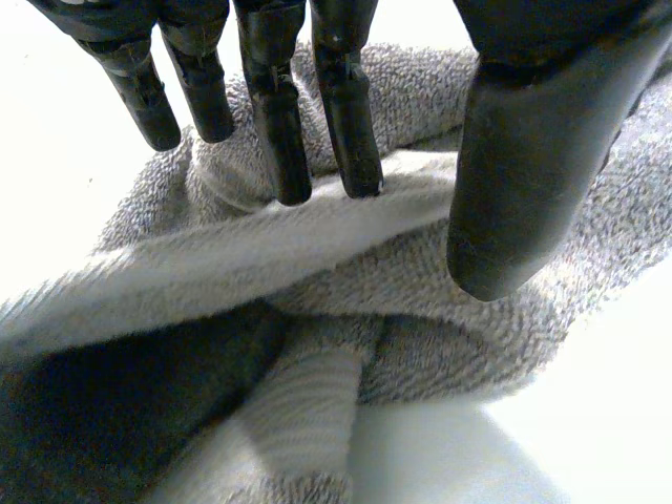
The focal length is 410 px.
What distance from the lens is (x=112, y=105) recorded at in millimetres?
578

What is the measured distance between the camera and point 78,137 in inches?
22.35

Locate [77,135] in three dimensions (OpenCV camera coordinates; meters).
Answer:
(-0.361, -0.166, 0.567)

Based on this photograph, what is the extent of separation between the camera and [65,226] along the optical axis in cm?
58.7

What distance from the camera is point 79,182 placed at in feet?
1.908

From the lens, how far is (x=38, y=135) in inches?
21.55

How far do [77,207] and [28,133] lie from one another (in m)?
0.109

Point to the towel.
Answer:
(316,247)

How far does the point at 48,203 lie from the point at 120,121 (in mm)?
152

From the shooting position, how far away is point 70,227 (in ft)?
1.937

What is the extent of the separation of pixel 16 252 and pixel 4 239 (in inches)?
0.84

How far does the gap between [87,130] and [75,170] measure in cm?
5.9

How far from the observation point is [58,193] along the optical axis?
0.574 meters

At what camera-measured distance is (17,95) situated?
20.76 inches

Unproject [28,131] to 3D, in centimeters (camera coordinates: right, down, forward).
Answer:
(-40.9, -16.4, 54.2)
